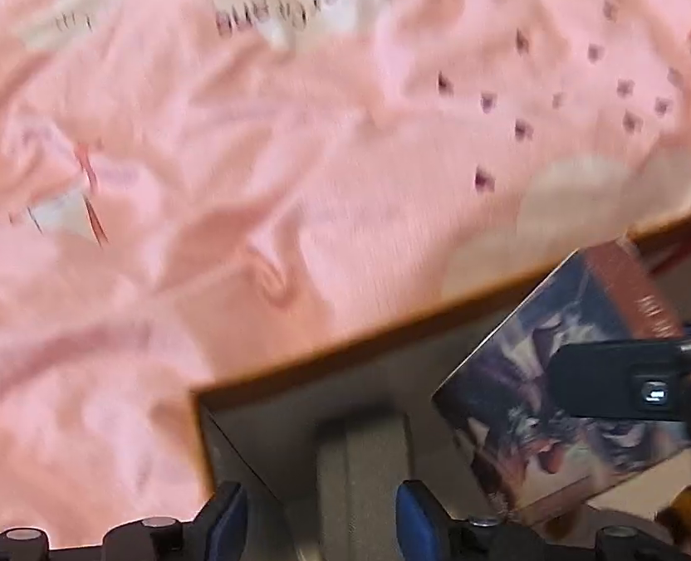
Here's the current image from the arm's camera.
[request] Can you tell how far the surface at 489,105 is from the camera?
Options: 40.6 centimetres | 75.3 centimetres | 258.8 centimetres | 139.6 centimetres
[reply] 40.6 centimetres
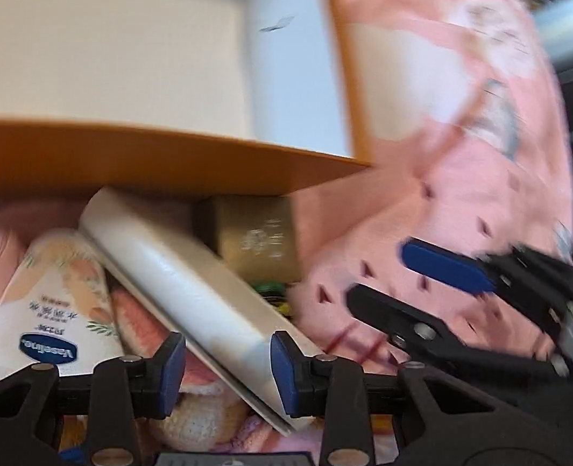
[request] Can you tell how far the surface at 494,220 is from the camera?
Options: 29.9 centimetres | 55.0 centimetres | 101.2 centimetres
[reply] 29.9 centimetres
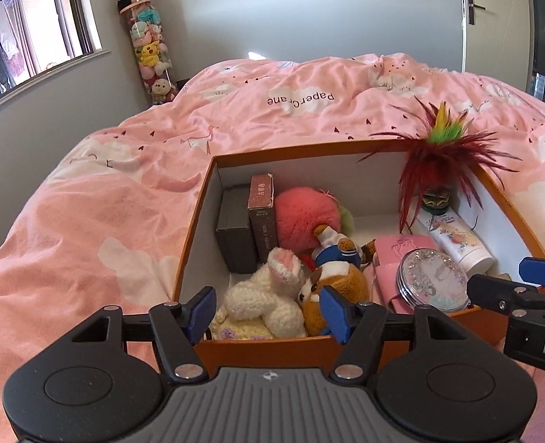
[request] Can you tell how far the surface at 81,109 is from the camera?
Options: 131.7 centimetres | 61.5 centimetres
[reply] 131.7 centimetres
